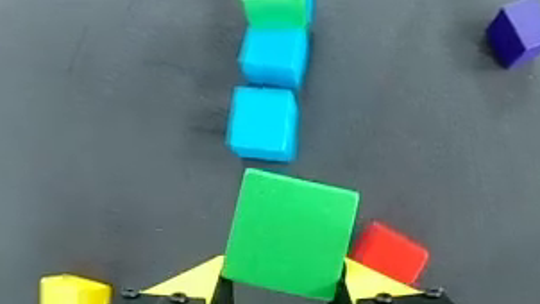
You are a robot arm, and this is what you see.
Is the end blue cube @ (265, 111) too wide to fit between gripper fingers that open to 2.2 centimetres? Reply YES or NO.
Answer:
YES
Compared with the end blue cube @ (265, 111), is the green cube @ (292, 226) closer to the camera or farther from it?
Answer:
closer
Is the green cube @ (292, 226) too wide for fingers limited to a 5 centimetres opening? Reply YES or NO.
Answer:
NO
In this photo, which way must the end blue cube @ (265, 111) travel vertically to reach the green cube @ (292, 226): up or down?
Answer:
down
